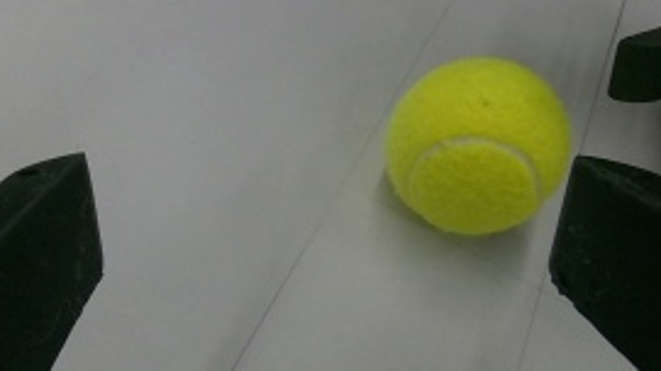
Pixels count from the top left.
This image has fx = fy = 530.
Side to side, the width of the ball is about 6.4 centimeters.
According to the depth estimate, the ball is 17.5 centimeters from the camera.
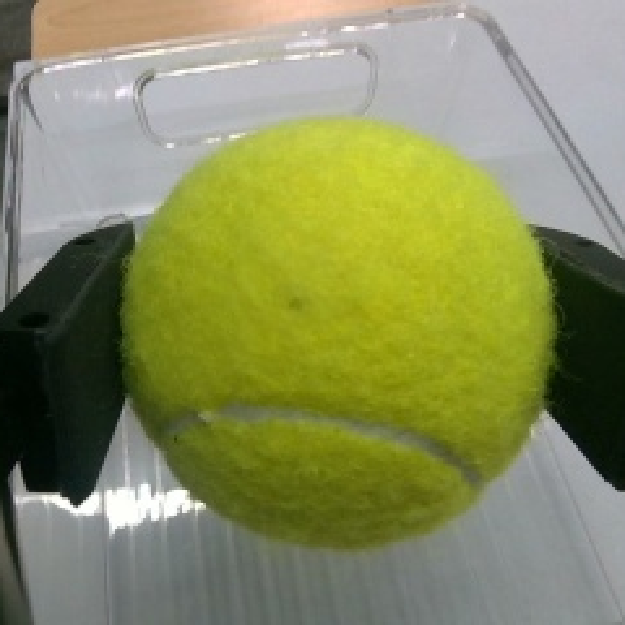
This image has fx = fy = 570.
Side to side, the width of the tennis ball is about 5.5 centimeters.
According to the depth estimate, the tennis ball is 5.8 centimeters from the camera.
